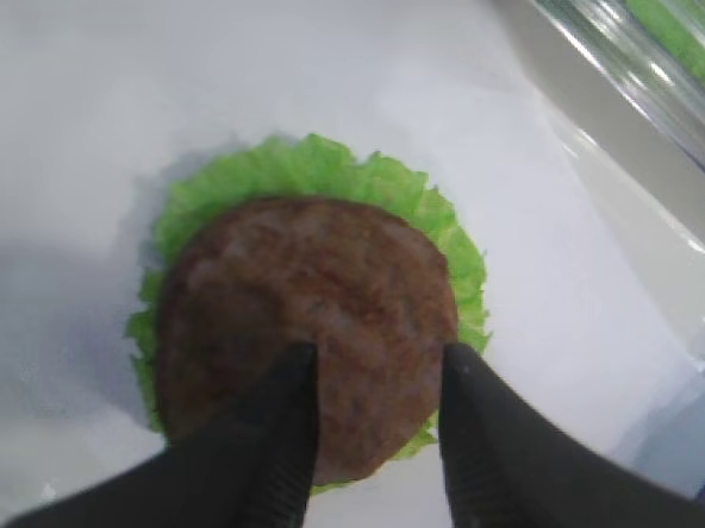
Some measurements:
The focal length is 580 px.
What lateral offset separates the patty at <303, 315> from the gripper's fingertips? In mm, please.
For the patty at <303, 315>: 22 millimeters left.
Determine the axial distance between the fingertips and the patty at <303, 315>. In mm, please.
Around 43 millimeters to go.
